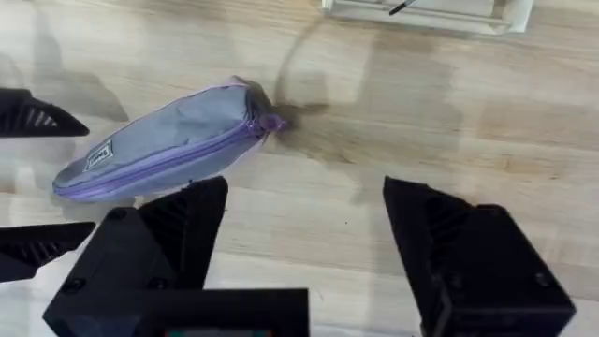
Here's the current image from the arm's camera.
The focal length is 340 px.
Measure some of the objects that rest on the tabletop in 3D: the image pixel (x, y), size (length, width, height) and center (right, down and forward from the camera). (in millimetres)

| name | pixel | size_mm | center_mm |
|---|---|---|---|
| gray pencil case | [194, 137] | [223, 76, 82] | [-133, -22, 358] |

